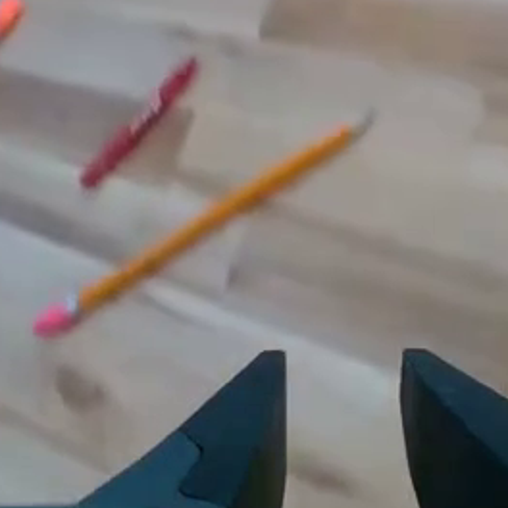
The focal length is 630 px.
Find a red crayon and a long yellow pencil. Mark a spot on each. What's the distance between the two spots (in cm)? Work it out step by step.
Red crayon: at (127, 139), depth: about 33.1 cm
Long yellow pencil: at (62, 314), depth: about 32.6 cm
Gap across the image: about 9.8 cm
Depth gap = 33.1 - 32.6 = 0.5 cm
Total distance = sqrt(gap across the image^2 + depth gap^2) = sqrt(9.8^2 + 0.5^2) = 9.8 cm
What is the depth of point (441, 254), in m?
0.264
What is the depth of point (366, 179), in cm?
28.2
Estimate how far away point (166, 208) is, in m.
0.317
